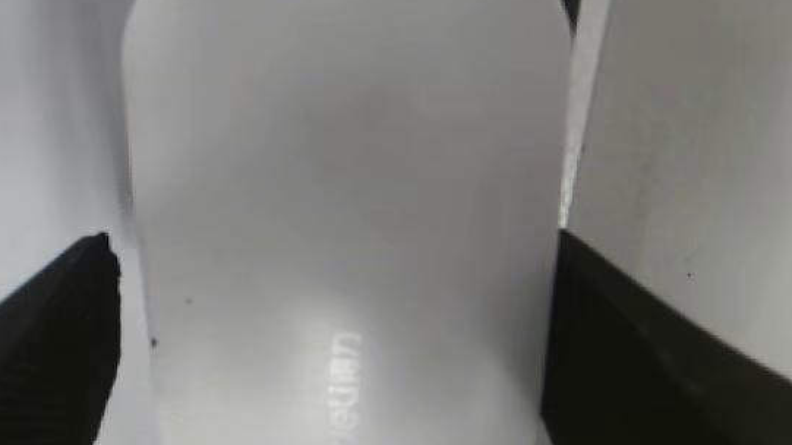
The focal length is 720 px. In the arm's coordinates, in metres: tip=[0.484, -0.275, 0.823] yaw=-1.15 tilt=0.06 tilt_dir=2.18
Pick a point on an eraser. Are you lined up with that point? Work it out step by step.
Eraser: at (338, 199)
Going straight down, the gripper lands at: (319, 279)
Offset right in the picture ≈ 0.003 m
Offset up in the picture ≈ 0.022 m
Picture right, in the arm's axes = (cos(yaw), sin(yaw)) = (cos(-1.15), sin(-1.15)) = (0.408, -0.913)
Picture up, in the arm's axes = (-sin(yaw), cos(yaw)) = (0.913, 0.408)
Move = offset right × picture right + offset up × picture up = 0.003 × (0.408, -0.913) + 0.022 × (0.913, 0.408) = (0.021, 0.006) m
Target = tip + move = (0.484, -0.275) + (0.021, 0.006) = (0.505, -0.269) m
Distance to move = √(0.021² + 0.006²) = 0.022 m
Lined up (within 0.02 m)? 0.022 ≥ 0.02, so no
